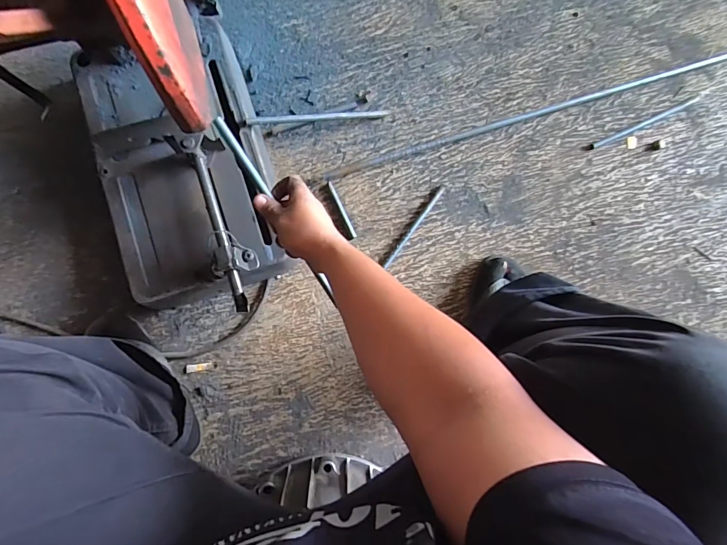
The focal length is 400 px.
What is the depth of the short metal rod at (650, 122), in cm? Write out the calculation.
Edge pixels: (585, 149), (700, 98)
Real span ~ 24.5 cm
Span in pixels = sqrt((700 - 585)**2 + (149 - 98)**2) = 126 px
Distance from the camera = focal length * real span / span in pixels = 400 * 24.5 / 126 = 77.8 cm
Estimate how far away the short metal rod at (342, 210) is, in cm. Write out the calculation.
Edge pixels: (330, 181), (352, 239)
Real span ~ 11.1 cm
Span in pixels = sqrt((352 - 330)**2 + (239 - 181)**2) = 62 px
Distance from the camera = focal length * real span / span in pixels = 400 * 11.1 / 62 = 71.6 cm
